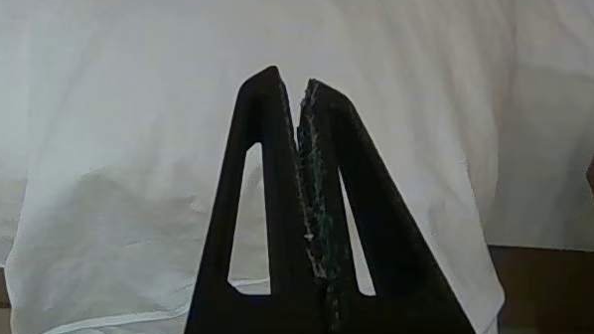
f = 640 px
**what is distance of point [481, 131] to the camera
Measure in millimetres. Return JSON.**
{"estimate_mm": 454}

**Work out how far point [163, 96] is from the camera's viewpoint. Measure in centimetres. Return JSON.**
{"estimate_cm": 45.5}

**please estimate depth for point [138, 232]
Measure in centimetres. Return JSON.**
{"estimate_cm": 48.7}

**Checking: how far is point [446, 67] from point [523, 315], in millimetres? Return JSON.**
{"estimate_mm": 629}

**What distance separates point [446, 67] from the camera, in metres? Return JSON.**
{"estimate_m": 0.455}

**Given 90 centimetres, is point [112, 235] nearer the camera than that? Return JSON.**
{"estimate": true}

